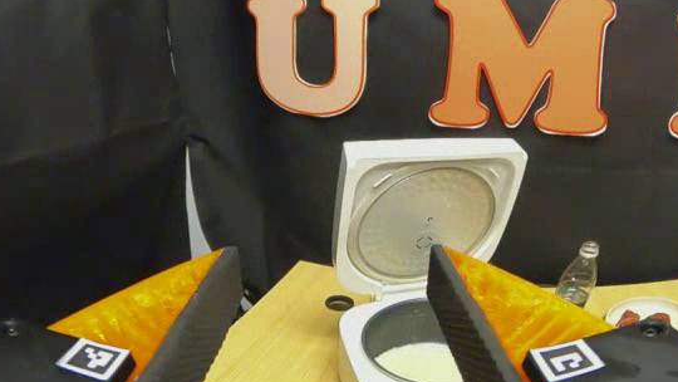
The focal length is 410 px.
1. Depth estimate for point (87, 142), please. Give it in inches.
28.0 in
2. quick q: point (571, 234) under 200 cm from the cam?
Yep
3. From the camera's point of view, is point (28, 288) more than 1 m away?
Nope
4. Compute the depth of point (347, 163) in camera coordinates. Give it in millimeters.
427 mm
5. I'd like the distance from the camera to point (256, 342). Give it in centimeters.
65.3 cm
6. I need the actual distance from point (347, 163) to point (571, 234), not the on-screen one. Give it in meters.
0.635 m
